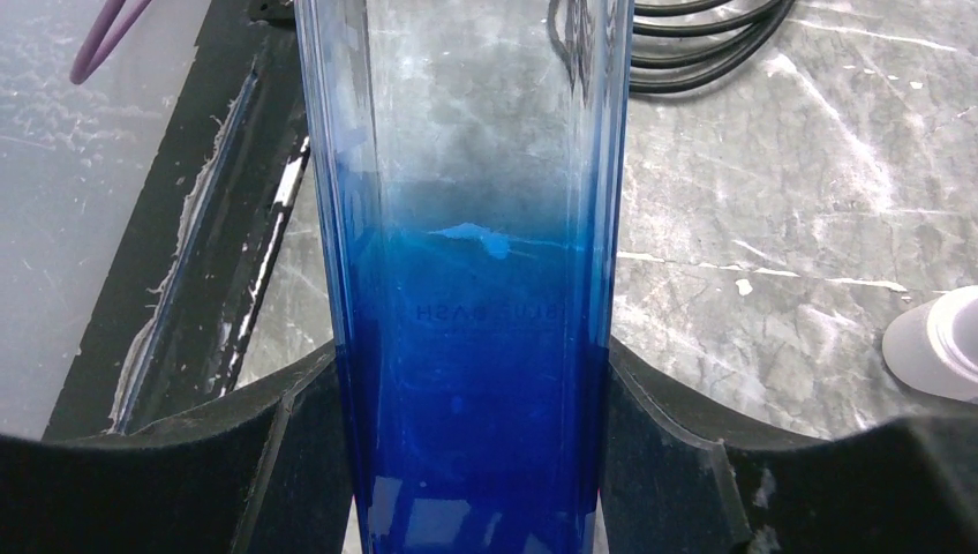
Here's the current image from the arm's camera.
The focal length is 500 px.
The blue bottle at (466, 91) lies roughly 0.076 m from the fingertips.
